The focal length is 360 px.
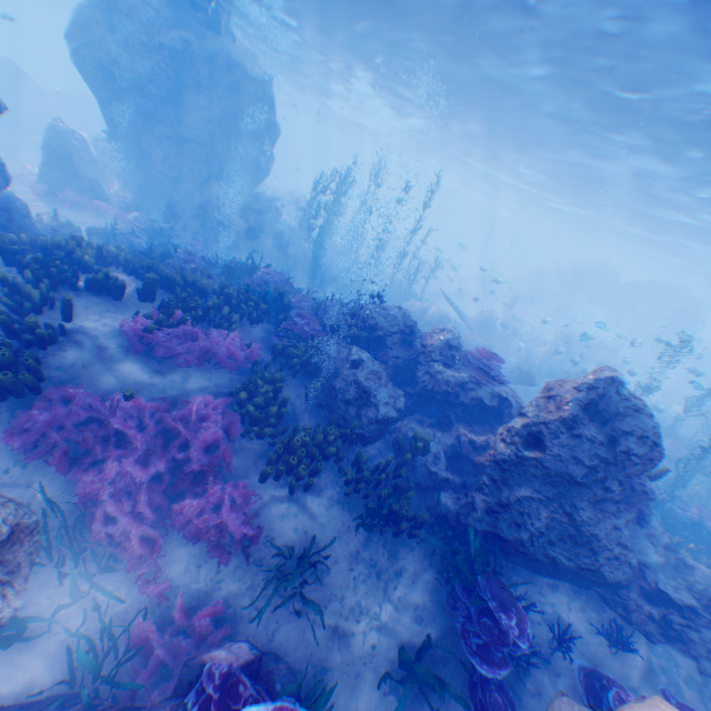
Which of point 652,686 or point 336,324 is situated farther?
point 336,324

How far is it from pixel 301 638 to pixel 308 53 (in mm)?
31788

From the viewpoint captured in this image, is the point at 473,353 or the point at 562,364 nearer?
the point at 473,353

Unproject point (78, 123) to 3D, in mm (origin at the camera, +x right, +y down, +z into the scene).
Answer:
(-27630, -23090, 35438)

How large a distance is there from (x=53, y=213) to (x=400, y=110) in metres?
25.1

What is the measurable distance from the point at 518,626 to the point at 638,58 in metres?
16.2

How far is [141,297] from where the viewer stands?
8.57 metres

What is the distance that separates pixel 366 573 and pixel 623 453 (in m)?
5.01

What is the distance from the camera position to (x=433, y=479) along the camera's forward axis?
8.07m

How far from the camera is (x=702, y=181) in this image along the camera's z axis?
1788cm

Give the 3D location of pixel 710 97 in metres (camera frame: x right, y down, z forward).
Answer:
(11.60, -8.44, 11.62)

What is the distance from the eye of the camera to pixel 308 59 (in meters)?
25.8

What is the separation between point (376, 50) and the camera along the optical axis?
1925 centimetres

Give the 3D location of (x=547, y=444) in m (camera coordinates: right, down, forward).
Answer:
(3.47, 1.62, 6.45)

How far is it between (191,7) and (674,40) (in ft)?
59.2

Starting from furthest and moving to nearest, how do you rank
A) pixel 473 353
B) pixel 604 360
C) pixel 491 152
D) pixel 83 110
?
pixel 83 110
pixel 604 360
pixel 491 152
pixel 473 353

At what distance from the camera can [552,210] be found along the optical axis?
42.5 metres

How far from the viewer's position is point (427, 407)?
1024 centimetres

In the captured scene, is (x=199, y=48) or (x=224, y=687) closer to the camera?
(x=224, y=687)

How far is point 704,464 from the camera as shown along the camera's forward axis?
434 inches

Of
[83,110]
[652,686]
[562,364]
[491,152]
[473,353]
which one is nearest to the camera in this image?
[652,686]

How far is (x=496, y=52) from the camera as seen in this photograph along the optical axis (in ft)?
47.4

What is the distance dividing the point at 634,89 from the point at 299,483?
17.6 meters
